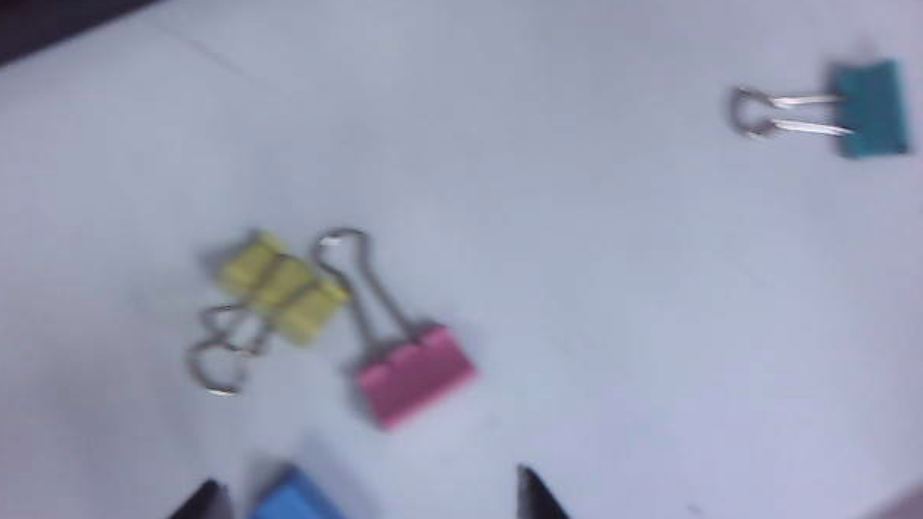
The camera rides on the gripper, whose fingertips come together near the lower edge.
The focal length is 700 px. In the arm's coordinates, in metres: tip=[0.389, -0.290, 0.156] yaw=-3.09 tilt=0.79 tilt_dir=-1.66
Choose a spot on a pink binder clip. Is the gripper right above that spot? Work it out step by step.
Pink binder clip: pixel (402, 379)
Spot straight below the gripper: (356, 460)
Gap right in the image ≈ 0.009 m
Gap up in the image ≈ 0.019 m
Image right, in the arm's axes = (cos(yaw), sin(yaw)) = (cos(-3.09), sin(-3.09)) = (-0.999, -0.052)
Image up, in the arm's axes = (-sin(yaw), cos(yaw)) = (0.052, -0.999)
Move = gap right * image right + gap up * image up = 0.009 * (-0.999, -0.052) + 0.019 * (0.052, -0.999) = (-0.008, -0.019) m
Goal = tip + move = (0.389, -0.290) + (-0.008, -0.019) = (0.381, -0.309) m
Distance to move = sqrt((-0.008)^2 + (-0.019)^2) = 0.021 m
Lined up (within 0.02 m)? 0.021 >= 0.02, so no
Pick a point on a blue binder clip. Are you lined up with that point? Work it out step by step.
Blue binder clip: pixel (869, 128)
Spot straight below the gripper: (356, 460)
Gap right in the image ≈ 0.137 m
Gap up in the image ≈ 0.090 m
Image right, in the arm's axes = (cos(yaw), sin(yaw)) = (cos(-3.09), sin(-3.09)) = (-0.999, -0.052)
Image up, in the arm's axes = (-sin(yaw), cos(yaw)) = (0.052, -0.999)
Move = gap right * image right + gap up * image up = 0.137 * (-0.999, -0.052) + 0.090 * (0.052, -0.999) = (-0.132, -0.097) m
Goal = tip + move = (0.389, -0.290) + (-0.132, -0.097) = (0.257, -0.387) m
Distance to move = sqrt((-0.132)^2 + (-0.097)^2) = 0.164 m
Lined up (within 0.02 m)? 0.164 >= 0.02, so no
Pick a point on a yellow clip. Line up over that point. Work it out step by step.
Yellow clip: pixel (258, 283)
Spot straight below the gripper: (356, 460)
Gap right in the image ≈ -0.024 m
Gap up in the image ≈ 0.038 m
Image right, in the arm's axes = (cos(yaw), sin(yaw)) = (cos(-3.09), sin(-3.09)) = (-0.999, -0.052)
Image up, in the arm's axes = (-sin(yaw), cos(yaw)) = (0.052, -0.999)
Move = gap right * image right + gap up * image up = -0.024 * (-0.999, -0.052) + 0.038 * (0.052, -0.999) = (0.026, -0.037) m
Goal = tip + move = (0.389, -0.290) + (0.026, -0.037) = (0.415, -0.327) m
Distance to move = sqrt(0.026^2 + (-0.037)^2) = 0.045 m
Lined up to begin with (within 0.02 m)? 0.045 >= 0.02, so no
